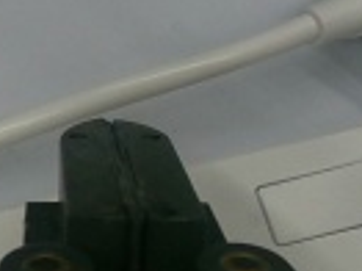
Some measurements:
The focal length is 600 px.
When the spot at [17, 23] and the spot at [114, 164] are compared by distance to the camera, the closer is the spot at [114, 164].
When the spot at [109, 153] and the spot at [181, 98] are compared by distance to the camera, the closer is the spot at [109, 153].
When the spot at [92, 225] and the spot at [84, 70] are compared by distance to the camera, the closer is the spot at [92, 225].
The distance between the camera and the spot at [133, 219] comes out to eight centimetres.
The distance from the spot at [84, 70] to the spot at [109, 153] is nine centimetres.
